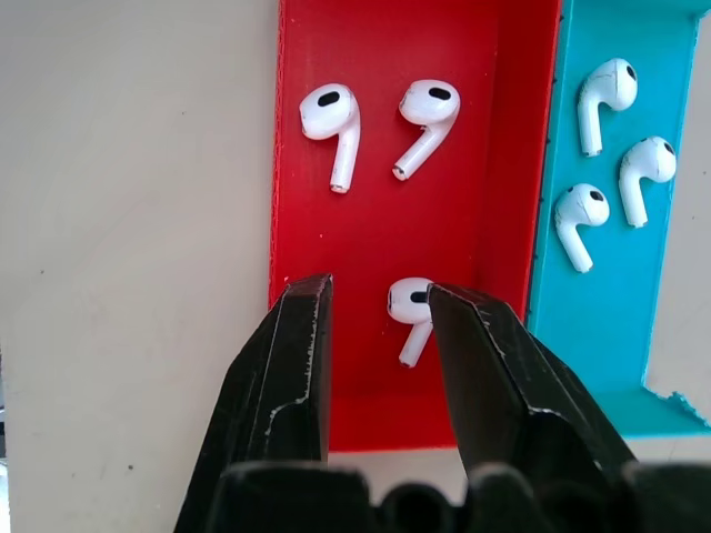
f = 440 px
Along the viewing direction, how far away is the spot at pixel 22,508?
A. 73 mm
B. 142 mm
Answer: B
Guess how far the spot at pixel 337,44 is from the lens.
A. 56 mm
B. 87 mm
C. 136 mm
Answer: C
the depth at the spot at pixel 142,150?
A. 134 mm
B. 75 mm
Answer: A
Camera-to-spot at pixel 563,249 range?
A. 73 mm
B. 160 mm
C. 34 mm
Answer: B
Give me the depth of the spot at pixel 391,271.
A. 96 mm
B. 149 mm
Answer: B
Determine whether the spot at pixel 363,20 is positioned at a distance of less than 310 mm from the camera.
A. No
B. Yes
Answer: B
